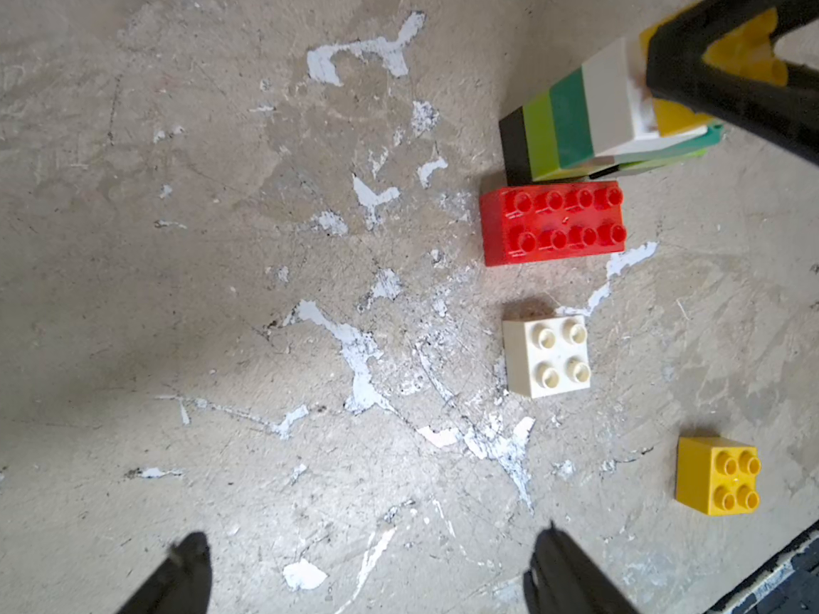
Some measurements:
### Going sideways from the right border of the picture to the loose yellow brick near <716, 477>, would the path cross the worktop near <1, 242>'s horizontal position?
no

### Someone meant to say 'the left one' of the white brick near <546, 356> and the worktop near <1, 242>, as the camera sees them, but said 'the right one' by mistake. Which did they intend, the white brick near <546, 356> or the worktop near <1, 242>?
the worktop

### If your eyes travel down the frame, which of the red brick near <553, 224> or the loose yellow brick near <716, 477> is the final one they meet?
the loose yellow brick

### If someone at the camera is told to take the leftmost of the two, which do they pick, the white brick near <546, 356> or the loose yellow brick near <716, 477>?
the white brick

